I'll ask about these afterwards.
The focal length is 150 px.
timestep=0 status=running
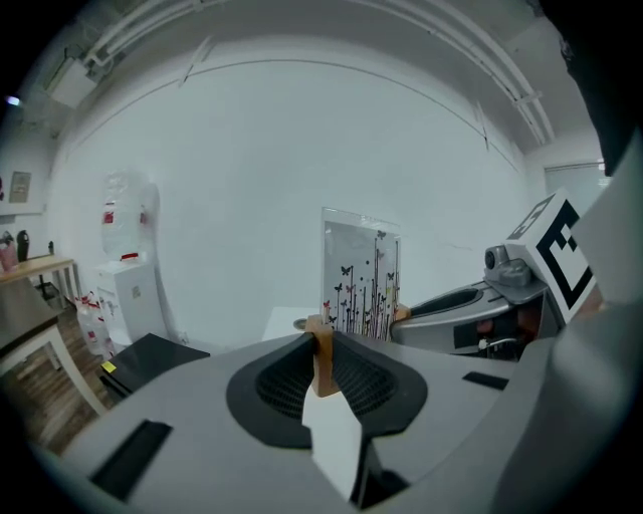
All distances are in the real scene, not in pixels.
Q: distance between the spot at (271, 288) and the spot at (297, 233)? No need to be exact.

12 in.

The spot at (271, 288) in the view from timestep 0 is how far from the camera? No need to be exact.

29 in.

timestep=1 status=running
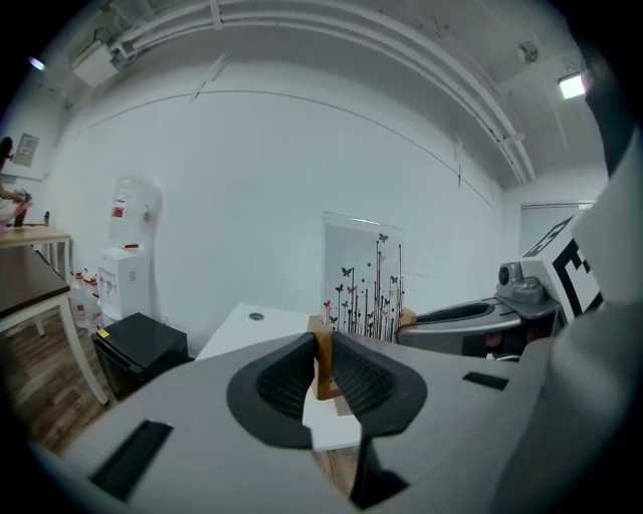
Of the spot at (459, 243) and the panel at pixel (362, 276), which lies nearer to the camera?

The panel at pixel (362, 276).

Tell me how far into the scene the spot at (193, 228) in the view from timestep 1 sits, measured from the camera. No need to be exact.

31 in.

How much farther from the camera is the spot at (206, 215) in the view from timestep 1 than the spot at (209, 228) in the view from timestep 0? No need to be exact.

5 in.

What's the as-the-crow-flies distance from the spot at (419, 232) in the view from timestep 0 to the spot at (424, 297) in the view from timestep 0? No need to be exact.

17 in.

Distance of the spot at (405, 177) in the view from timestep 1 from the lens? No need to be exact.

39 in.

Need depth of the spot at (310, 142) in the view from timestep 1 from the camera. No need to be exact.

33 in.

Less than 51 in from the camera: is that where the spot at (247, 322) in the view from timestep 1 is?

Yes.

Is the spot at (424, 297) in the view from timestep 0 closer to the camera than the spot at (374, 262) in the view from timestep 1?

No.

